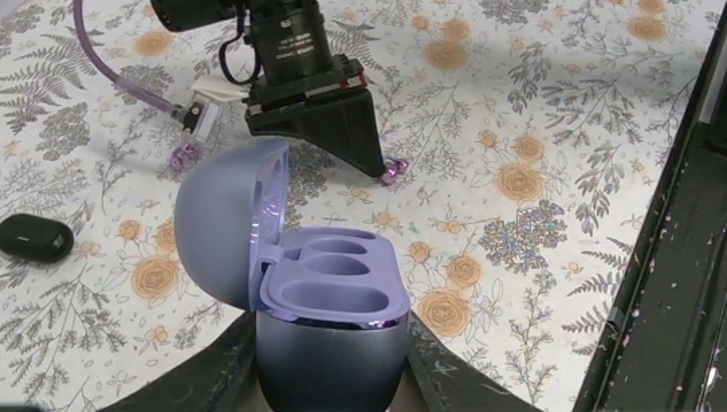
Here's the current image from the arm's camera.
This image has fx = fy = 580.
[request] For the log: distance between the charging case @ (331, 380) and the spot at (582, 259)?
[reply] ~43.1 centimetres
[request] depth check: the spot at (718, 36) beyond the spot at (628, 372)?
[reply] yes
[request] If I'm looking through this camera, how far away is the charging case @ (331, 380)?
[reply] ~9.4 centimetres
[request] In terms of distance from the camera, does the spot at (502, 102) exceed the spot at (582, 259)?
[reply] yes
